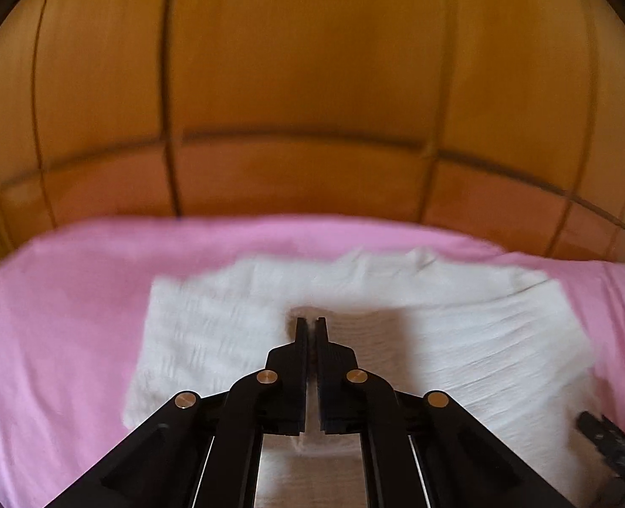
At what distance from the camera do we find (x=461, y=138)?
335mm

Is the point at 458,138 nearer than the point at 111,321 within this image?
No

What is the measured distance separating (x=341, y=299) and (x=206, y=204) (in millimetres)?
303

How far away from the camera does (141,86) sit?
0.958 ft

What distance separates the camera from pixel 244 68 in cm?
29.5

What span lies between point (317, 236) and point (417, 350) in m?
0.217

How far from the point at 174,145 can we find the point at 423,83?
39.7cm

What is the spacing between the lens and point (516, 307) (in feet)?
0.784

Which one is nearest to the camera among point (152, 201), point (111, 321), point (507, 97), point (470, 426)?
point (470, 426)

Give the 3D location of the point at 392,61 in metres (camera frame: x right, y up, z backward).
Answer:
(0.111, 0.271, -0.282)

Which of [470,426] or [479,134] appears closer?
[470,426]

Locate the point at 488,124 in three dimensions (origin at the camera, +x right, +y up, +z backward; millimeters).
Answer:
(284, 213, -314)

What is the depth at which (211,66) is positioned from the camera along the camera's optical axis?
28.8 cm

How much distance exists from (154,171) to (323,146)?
0.296m

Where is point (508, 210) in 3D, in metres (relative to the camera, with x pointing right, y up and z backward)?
(0.378, 0.087, -0.398)

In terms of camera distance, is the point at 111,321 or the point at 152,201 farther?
the point at 152,201

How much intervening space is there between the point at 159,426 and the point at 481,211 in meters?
0.517

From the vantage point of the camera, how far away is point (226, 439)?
5.0 cm

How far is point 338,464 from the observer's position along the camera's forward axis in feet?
0.441

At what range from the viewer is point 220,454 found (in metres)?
0.045

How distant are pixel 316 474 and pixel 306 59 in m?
0.447

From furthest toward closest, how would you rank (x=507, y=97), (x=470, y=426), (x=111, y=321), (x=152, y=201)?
1. (x=152, y=201)
2. (x=507, y=97)
3. (x=111, y=321)
4. (x=470, y=426)

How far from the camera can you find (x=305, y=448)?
14.1 centimetres
